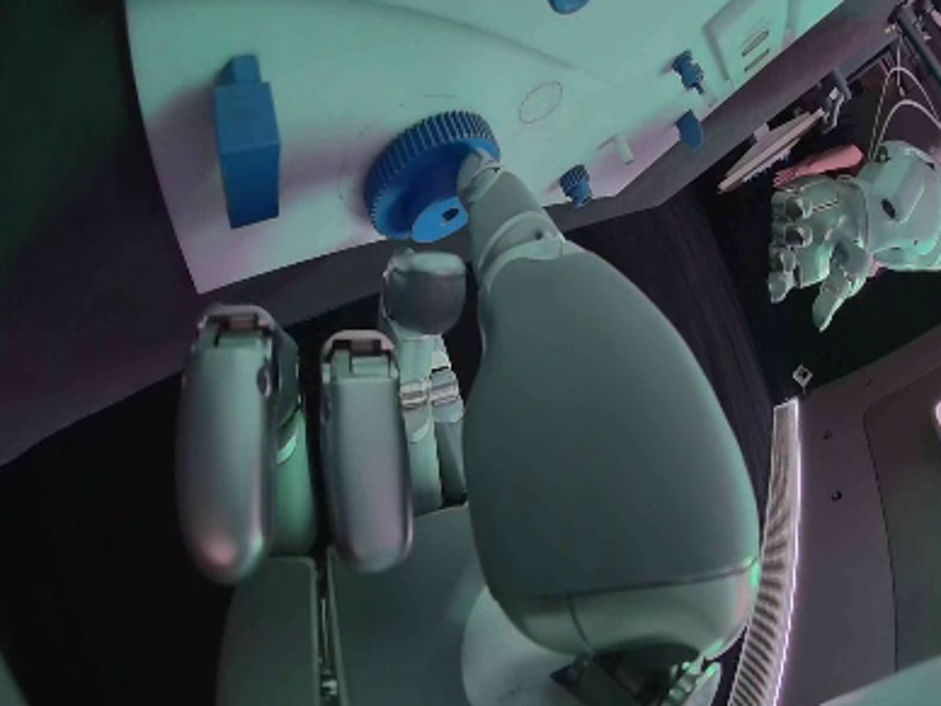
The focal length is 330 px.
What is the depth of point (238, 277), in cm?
11.8
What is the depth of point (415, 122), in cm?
10.7
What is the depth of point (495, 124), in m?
0.13
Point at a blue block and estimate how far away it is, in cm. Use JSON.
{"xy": [246, 112], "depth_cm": 4.9}
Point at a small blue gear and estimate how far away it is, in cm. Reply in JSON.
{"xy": [411, 190], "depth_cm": 12.2}
